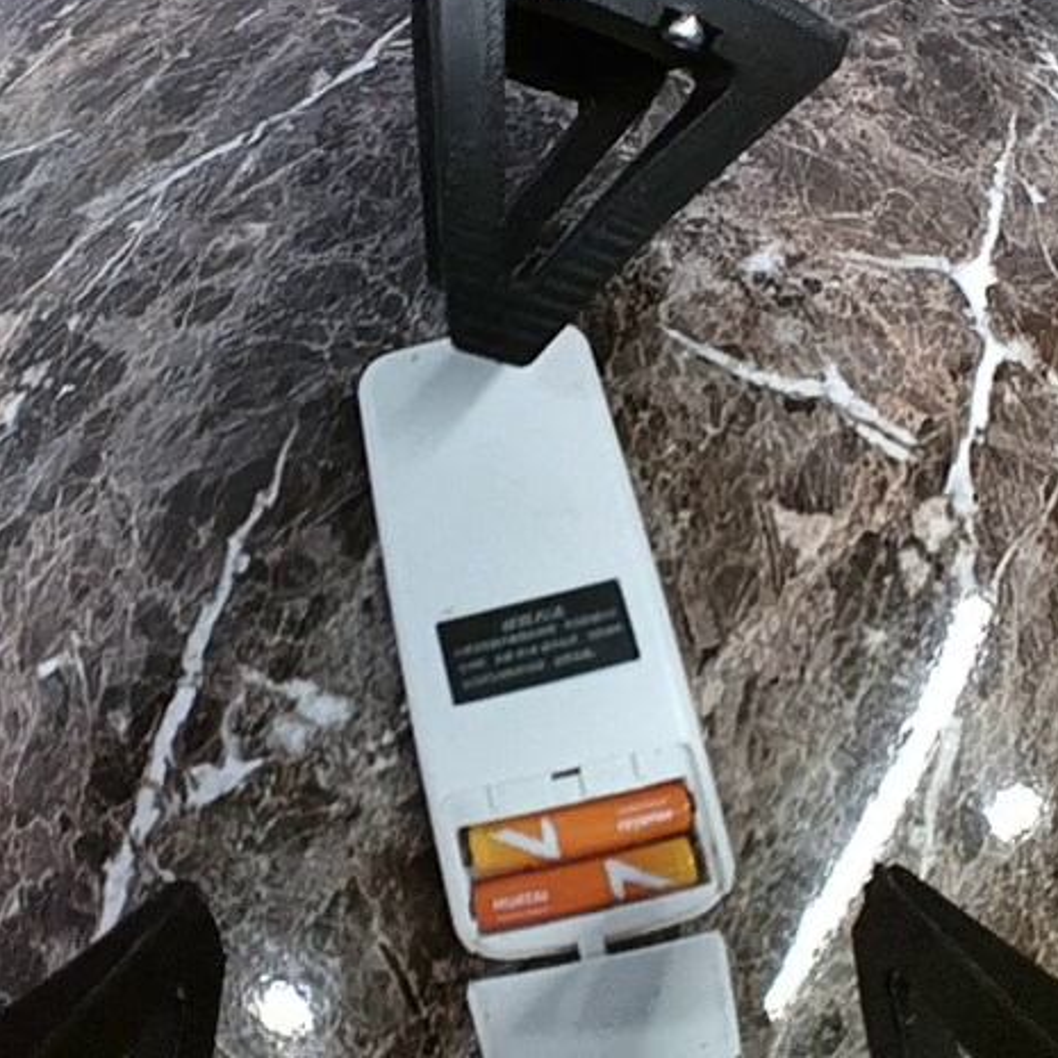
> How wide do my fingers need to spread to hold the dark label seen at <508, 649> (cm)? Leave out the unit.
1.5
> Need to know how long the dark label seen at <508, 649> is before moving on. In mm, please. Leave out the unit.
36
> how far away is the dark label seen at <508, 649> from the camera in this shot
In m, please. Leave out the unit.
0.148
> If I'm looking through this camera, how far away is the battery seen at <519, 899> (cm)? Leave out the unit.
13.3
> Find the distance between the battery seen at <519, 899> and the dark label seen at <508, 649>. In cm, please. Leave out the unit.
4.8
